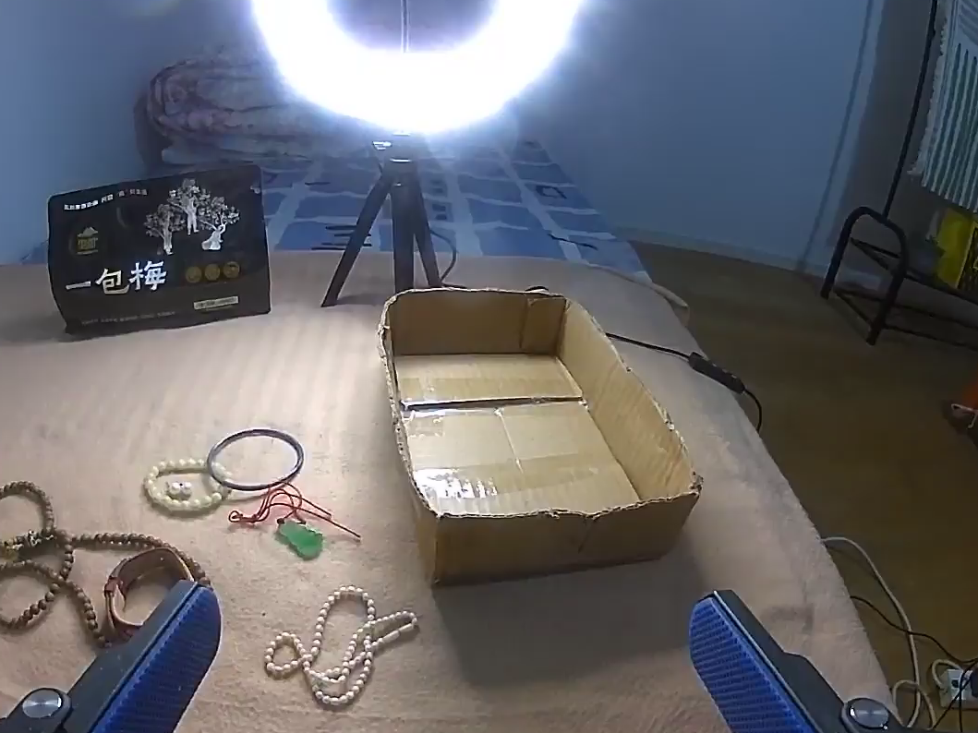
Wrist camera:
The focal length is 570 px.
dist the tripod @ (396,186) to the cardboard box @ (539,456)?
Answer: 28.3 centimeters or so.
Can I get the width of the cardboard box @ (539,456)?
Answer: 19.2 centimeters, roughly.
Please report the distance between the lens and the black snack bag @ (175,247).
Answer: That's 50.6 centimeters.
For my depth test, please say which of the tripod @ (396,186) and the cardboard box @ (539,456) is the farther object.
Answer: The tripod is the farther one.
